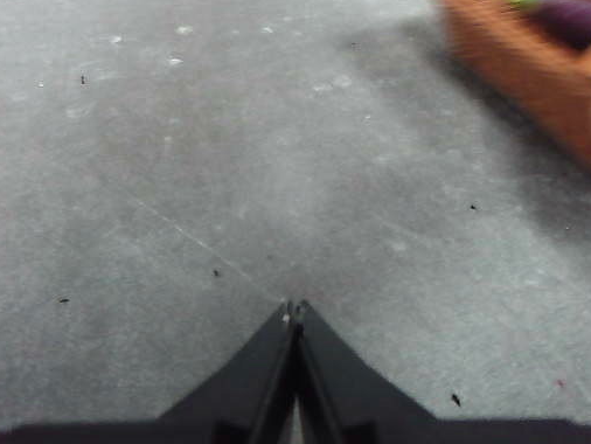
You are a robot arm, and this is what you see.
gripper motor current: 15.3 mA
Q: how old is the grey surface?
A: can't tell from a photo
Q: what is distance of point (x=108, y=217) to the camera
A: Point (x=108, y=217) appears at a camera distance of 30.3 cm.
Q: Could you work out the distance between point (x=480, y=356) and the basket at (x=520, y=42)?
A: The segment joining point (x=480, y=356) and the basket at (x=520, y=42) has a length of 20.3 cm.
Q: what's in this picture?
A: A mostly bare grey surface with scratches and small dark specks, a dark gripper at the bottom edge, and the corner of an orange-brown container holding something purple and green.
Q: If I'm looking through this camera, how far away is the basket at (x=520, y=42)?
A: The range from the camera to the basket at (x=520, y=42) is 32.4 cm.
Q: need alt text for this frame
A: A wrist camera view of a scuffed grey surface with a dark gripper at the bottom and part of an orange-brown container at the top right.
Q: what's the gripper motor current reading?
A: 15.3 mA
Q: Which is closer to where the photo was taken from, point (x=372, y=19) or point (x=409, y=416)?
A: Comparing how far point (x=372, y=19) and point (x=409, y=416) are from the camera, the nearer is point (x=409, y=416).
